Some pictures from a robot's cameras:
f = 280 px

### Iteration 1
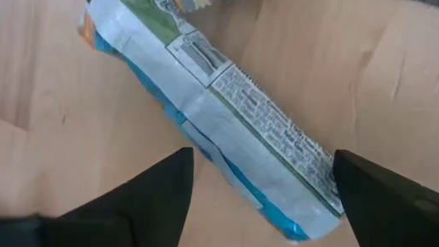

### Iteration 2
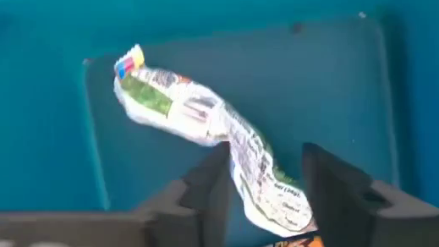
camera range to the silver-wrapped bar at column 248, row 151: 12 centimetres
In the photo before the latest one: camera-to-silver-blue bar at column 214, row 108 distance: 10 centimetres
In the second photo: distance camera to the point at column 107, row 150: 16 centimetres
